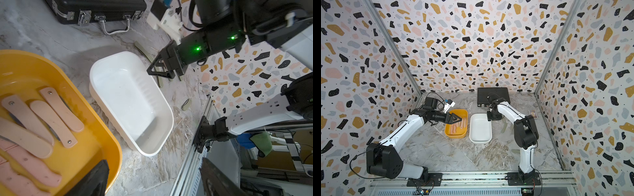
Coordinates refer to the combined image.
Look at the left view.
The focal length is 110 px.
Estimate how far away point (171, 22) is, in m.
0.22
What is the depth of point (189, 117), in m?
0.53
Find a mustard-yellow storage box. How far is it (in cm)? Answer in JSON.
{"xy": [116, 152], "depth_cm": 21.8}
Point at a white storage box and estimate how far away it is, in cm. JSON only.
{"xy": [94, 71], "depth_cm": 23.4}
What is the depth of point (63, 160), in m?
0.20
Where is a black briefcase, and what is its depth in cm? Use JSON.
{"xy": [94, 8], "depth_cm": 26.6}
